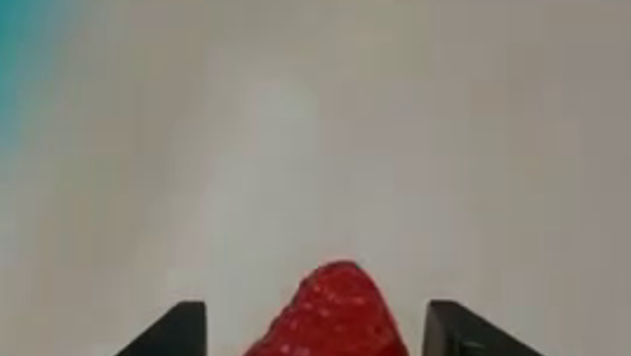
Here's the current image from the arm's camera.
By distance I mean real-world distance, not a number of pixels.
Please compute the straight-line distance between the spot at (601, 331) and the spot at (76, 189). around 15.8 cm
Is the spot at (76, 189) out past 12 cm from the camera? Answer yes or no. yes
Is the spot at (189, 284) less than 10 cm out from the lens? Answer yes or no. no
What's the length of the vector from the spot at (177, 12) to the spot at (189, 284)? around 8.5 cm
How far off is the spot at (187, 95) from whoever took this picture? around 23.4 cm
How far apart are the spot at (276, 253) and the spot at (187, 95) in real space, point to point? around 5.6 cm
